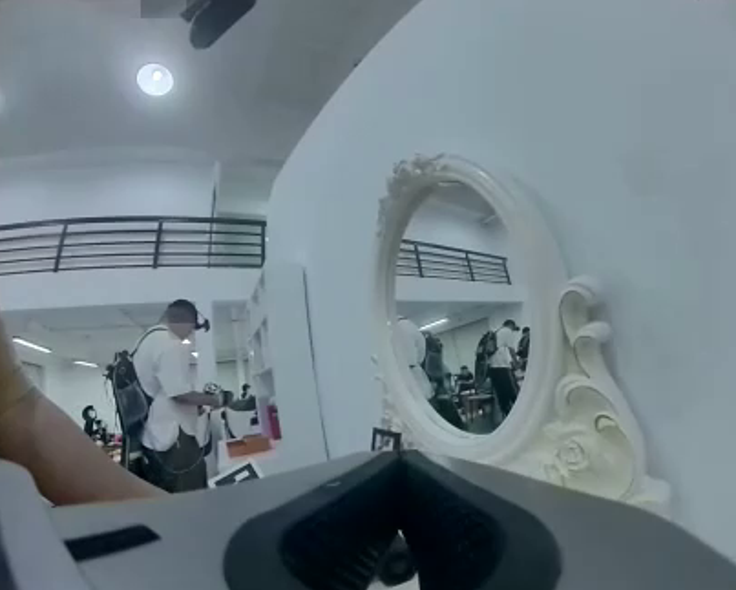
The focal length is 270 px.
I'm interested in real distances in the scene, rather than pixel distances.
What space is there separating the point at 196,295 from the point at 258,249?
117.5cm

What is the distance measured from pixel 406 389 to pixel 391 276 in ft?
1.079

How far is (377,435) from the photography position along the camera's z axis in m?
0.747

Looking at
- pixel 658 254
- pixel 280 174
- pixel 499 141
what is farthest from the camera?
pixel 280 174

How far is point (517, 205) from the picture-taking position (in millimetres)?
391

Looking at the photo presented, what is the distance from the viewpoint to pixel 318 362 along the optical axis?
1592mm

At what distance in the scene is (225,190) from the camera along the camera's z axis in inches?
182.15

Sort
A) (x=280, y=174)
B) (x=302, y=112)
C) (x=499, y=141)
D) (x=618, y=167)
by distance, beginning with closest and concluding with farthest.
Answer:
(x=618, y=167), (x=499, y=141), (x=280, y=174), (x=302, y=112)

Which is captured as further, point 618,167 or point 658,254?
point 618,167

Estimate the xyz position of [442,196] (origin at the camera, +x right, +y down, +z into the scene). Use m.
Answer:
(0.166, -0.228, 0.596)

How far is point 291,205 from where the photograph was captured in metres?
2.334

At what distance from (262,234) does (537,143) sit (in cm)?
451.2

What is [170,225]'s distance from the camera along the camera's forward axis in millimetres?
3814

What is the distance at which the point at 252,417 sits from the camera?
2.623 metres

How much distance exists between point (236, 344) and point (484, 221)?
4105 mm

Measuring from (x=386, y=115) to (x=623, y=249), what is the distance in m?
0.885

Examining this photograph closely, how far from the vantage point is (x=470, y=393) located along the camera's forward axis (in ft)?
1.801

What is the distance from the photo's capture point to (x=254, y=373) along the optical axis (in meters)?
2.210

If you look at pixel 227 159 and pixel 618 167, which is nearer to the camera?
pixel 618 167

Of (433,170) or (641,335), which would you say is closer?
(641,335)

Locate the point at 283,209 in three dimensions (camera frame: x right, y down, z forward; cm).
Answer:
(-83.5, -84.8, 266.2)

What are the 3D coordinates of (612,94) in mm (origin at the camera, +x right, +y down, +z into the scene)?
(352, -316, 268)

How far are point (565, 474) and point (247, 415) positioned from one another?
9.848 feet
